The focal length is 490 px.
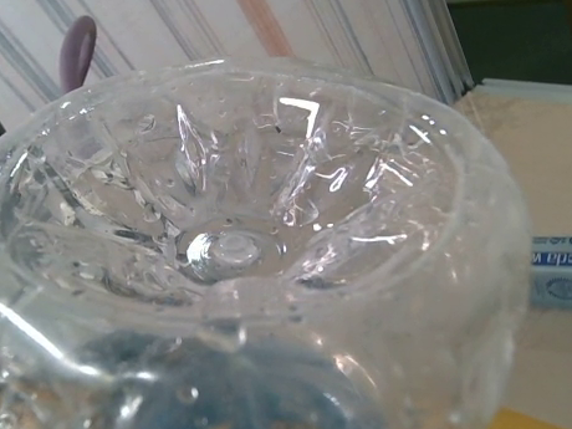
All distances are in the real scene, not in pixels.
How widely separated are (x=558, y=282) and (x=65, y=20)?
0.62 m

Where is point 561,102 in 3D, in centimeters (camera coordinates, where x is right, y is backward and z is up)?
(37.8, -70.4, 15.4)

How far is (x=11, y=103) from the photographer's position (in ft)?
1.97

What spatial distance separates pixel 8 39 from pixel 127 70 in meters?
0.15

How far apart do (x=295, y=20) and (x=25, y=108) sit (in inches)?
15.70

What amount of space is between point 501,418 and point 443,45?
2.799 feet

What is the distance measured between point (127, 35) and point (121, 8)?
0.03 metres

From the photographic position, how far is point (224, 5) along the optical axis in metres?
0.68

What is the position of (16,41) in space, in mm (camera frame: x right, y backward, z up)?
(-330, -582, 212)

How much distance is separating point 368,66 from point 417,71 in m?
0.10

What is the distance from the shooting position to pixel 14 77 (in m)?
0.59

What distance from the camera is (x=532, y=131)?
2.262 ft

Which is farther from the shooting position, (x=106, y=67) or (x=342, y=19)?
(x=342, y=19)

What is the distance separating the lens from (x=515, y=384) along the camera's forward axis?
0.45 meters

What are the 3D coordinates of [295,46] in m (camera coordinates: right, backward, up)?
(0.013, -0.747, 0.252)

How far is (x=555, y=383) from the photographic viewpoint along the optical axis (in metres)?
0.43

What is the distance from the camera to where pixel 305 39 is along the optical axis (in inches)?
29.53

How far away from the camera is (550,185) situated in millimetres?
602

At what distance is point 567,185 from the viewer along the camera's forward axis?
58.9cm
